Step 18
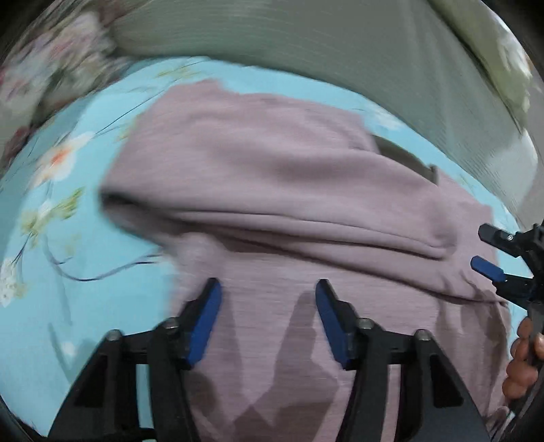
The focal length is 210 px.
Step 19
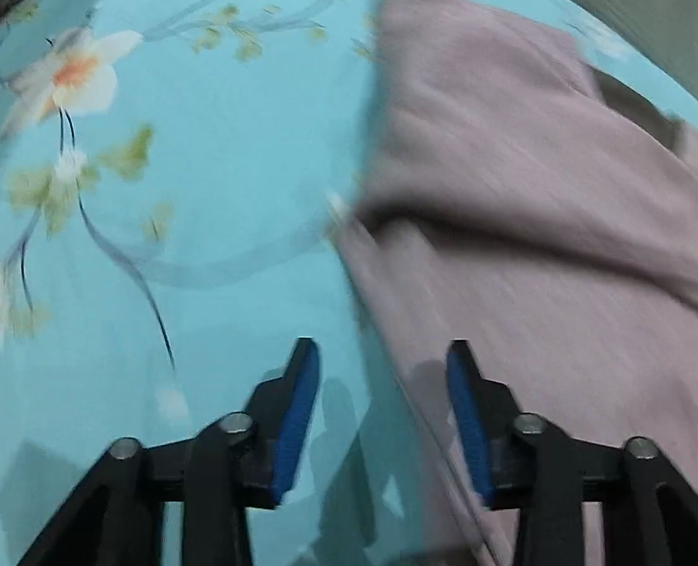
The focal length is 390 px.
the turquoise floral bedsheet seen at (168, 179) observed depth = 188 millimetres
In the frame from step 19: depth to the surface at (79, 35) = 217 millimetres
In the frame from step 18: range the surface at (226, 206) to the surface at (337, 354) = 105 millimetres
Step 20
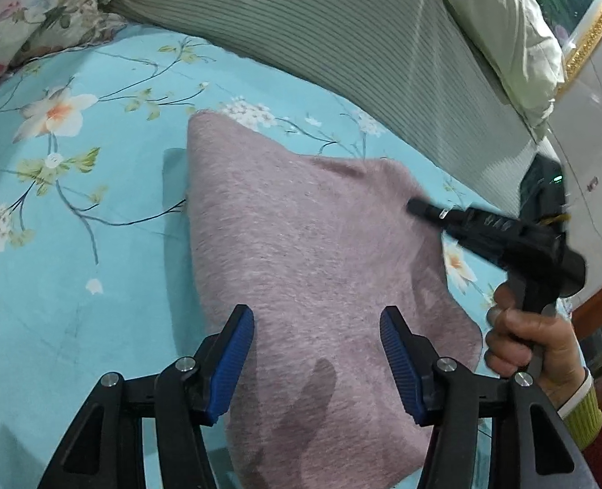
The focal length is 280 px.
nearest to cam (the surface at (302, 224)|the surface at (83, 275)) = The surface at (83, 275)
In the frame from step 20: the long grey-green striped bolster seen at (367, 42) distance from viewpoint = 363 millimetres
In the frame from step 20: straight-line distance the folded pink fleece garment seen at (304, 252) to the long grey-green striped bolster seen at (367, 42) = 399 millimetres
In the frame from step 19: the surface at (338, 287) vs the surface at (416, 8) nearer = The surface at (338, 287)
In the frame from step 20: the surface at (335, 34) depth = 356 millimetres
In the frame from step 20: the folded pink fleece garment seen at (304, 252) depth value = 183 millimetres
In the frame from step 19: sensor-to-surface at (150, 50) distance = 221 millimetres
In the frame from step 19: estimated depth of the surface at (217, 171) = 196 millimetres
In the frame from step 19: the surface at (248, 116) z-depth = 213 millimetres
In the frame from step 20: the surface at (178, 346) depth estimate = 145 millimetres
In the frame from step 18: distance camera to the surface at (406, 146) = 349 millimetres
